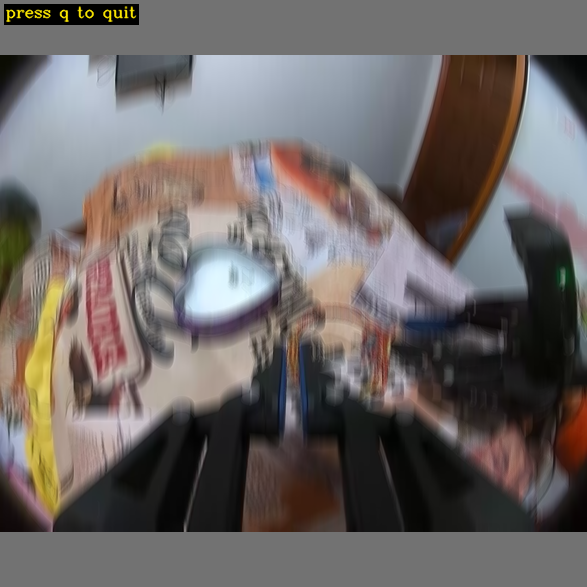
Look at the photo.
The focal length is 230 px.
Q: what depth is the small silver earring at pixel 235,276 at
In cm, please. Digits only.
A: 21.6
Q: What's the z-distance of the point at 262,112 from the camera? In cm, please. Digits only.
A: 99.7
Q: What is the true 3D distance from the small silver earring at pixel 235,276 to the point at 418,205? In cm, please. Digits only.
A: 214.0
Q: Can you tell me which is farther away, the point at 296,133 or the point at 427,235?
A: point at 427,235
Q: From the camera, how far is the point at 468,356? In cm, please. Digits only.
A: 11.2
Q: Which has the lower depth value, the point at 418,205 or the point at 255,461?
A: point at 255,461
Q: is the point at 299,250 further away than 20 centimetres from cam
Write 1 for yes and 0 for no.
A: 1
